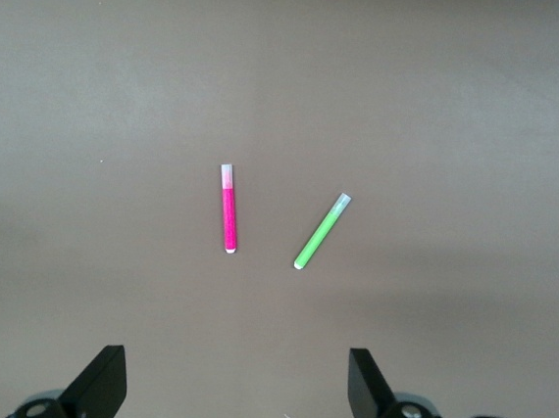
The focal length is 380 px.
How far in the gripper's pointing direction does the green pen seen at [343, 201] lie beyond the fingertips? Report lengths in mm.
402 mm more.
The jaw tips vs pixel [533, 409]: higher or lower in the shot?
In the shot, the jaw tips appear higher than pixel [533, 409].
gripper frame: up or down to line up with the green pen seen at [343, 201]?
It's up.
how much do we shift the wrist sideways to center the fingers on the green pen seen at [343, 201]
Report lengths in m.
That's 0.129 m to the right.
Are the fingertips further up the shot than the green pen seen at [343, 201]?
No.
